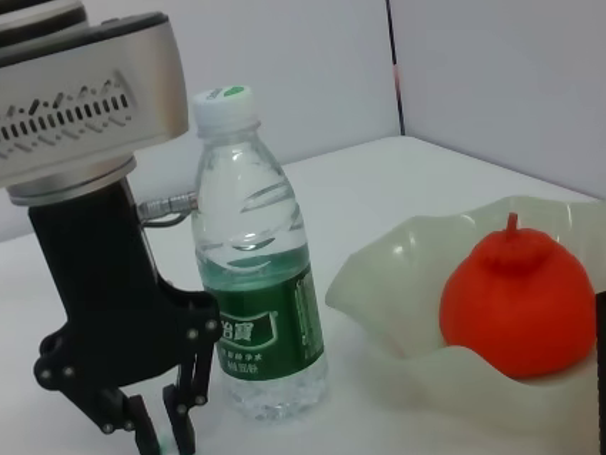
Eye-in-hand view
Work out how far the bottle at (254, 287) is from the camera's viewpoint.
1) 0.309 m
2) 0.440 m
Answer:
2
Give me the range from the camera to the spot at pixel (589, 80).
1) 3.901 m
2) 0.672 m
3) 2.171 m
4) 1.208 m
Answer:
2
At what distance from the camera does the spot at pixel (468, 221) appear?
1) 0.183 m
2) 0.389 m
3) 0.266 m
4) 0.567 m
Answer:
4
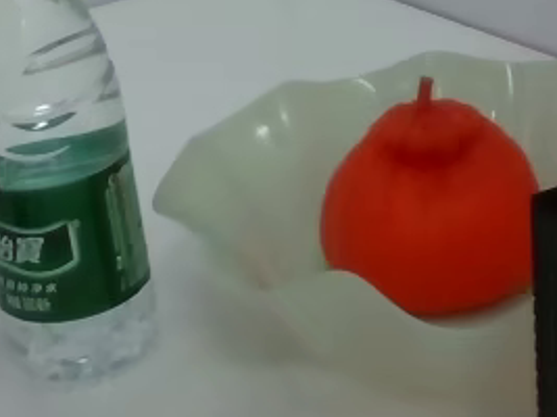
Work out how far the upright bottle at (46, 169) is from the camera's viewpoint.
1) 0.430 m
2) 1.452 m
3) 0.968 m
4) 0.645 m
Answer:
1
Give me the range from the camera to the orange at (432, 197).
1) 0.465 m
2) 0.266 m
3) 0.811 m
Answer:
1
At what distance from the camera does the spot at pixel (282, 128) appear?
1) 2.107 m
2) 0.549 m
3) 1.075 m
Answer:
2
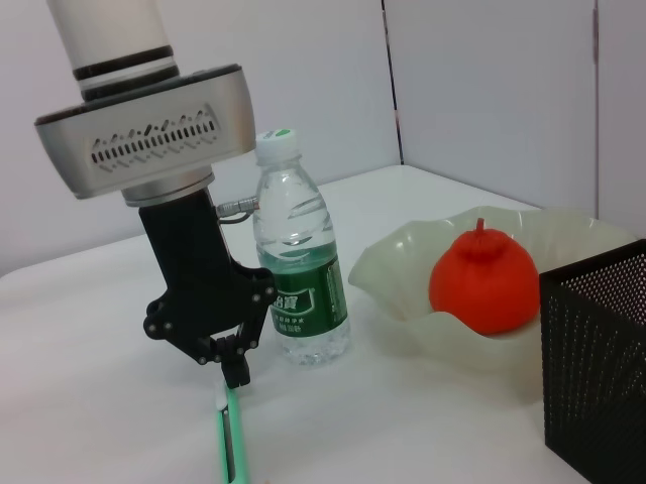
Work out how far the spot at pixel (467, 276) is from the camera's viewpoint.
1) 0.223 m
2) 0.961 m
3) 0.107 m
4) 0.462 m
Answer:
4
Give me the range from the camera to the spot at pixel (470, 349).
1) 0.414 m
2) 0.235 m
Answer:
1
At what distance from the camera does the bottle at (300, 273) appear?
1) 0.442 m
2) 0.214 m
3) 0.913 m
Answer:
1
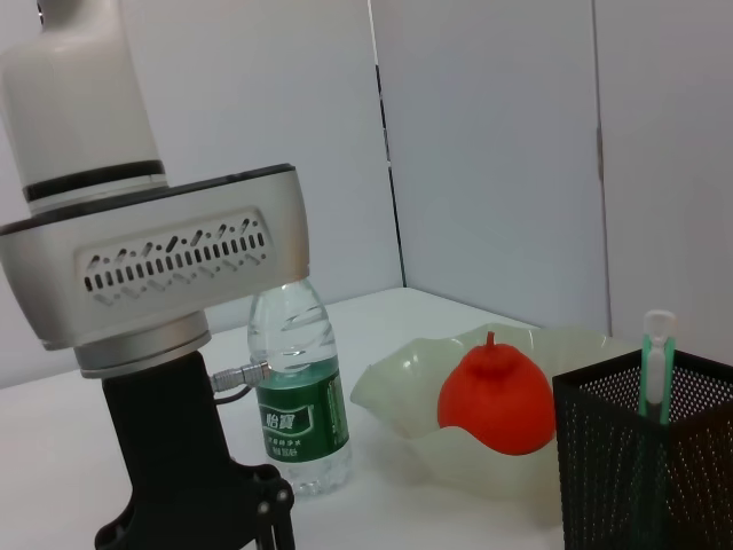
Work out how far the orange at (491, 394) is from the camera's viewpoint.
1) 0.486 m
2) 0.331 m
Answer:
1
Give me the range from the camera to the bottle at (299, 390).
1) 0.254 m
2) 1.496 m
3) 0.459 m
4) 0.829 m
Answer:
3
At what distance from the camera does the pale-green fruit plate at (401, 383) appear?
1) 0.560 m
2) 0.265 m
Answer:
1
